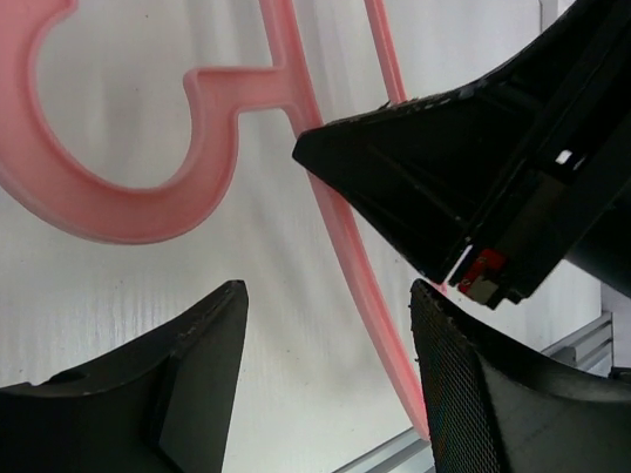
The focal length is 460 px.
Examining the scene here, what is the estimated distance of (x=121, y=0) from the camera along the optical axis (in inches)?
7.92

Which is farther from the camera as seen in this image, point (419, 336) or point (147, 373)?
point (419, 336)

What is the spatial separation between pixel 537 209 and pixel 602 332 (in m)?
0.717

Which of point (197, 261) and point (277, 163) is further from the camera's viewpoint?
point (277, 163)

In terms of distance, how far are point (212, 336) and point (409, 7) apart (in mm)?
331

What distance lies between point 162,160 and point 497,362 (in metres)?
0.180

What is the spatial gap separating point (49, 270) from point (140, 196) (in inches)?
3.15

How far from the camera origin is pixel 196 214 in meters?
0.142

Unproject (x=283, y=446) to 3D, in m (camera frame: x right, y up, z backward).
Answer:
(-0.019, -0.123, -0.269)

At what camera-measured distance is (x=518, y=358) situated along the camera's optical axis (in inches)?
3.27

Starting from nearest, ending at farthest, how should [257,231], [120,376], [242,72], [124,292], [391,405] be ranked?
[120,376] < [242,72] < [124,292] < [257,231] < [391,405]

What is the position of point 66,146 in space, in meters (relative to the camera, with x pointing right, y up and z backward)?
(-0.102, 0.037, -0.187)

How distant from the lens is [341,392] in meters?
0.303

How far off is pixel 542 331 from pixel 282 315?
16.25 inches

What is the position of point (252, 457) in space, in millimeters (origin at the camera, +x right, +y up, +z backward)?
(-35, -122, -253)

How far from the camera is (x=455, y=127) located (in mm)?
149

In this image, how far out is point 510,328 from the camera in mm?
486

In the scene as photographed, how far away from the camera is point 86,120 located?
0.629ft

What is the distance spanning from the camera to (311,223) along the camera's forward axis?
0.926ft

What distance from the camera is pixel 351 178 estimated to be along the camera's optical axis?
0.583ft

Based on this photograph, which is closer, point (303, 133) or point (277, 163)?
point (303, 133)

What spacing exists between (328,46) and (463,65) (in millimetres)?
179

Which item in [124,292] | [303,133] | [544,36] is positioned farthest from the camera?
[124,292]
